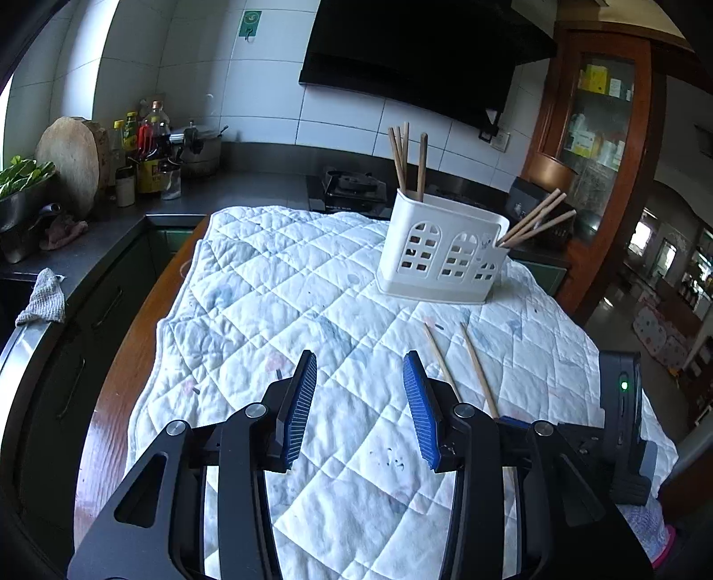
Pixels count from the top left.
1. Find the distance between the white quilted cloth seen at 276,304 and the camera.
roughly 0.333 metres
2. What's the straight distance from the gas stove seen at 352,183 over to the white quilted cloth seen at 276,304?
roughly 0.626 metres
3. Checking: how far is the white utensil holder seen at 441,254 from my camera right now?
roughly 0.366 metres
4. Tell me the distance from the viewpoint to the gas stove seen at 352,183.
roughly 0.841 metres
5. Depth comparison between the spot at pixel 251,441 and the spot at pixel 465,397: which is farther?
the spot at pixel 465,397
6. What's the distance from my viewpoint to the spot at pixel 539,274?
roughly 0.930 metres
